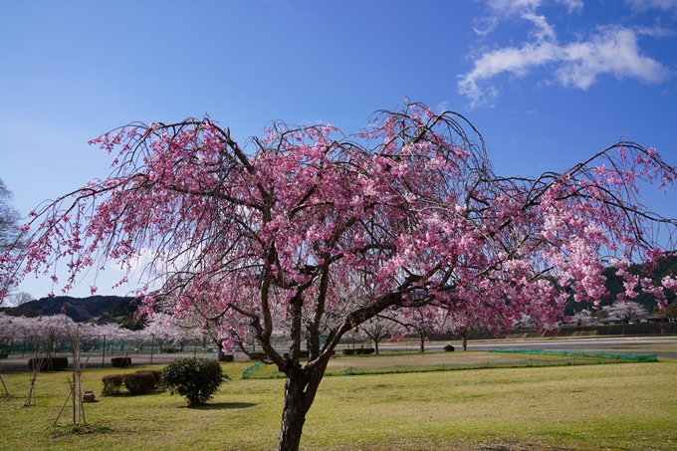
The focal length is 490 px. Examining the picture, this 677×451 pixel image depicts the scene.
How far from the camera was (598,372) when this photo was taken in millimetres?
21719

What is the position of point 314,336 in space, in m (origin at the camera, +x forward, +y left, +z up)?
(7.25, 0.36, -1.64)

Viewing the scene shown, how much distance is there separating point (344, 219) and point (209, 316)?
9.54 ft

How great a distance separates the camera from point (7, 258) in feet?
18.7

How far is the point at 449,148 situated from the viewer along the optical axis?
6.89 meters

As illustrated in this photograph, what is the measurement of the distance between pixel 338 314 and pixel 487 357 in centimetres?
2945

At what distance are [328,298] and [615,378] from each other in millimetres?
16084

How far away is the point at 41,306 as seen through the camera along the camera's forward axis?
74.5 m

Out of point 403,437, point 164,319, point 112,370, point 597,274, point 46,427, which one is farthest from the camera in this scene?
point 112,370

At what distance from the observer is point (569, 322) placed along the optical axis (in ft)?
18.3

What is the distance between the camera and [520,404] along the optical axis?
13.9 metres

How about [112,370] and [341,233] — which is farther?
[112,370]

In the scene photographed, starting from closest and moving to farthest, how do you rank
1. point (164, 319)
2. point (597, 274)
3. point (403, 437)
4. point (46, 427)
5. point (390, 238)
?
point (597, 274), point (390, 238), point (164, 319), point (403, 437), point (46, 427)

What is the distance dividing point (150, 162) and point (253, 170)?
1252 millimetres

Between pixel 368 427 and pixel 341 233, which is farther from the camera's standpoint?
pixel 368 427

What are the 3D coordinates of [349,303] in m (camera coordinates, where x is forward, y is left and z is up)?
(7.58, -0.18, -1.21)

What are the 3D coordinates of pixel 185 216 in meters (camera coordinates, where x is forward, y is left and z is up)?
(5.93, 1.85, 0.11)

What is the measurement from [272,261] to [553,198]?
3.59 metres

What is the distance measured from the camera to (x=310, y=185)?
20.9 ft

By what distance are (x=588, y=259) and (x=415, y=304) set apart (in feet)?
7.04

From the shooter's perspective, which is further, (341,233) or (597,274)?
(341,233)

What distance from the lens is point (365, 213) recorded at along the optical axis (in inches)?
238

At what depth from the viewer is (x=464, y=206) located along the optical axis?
5395 millimetres
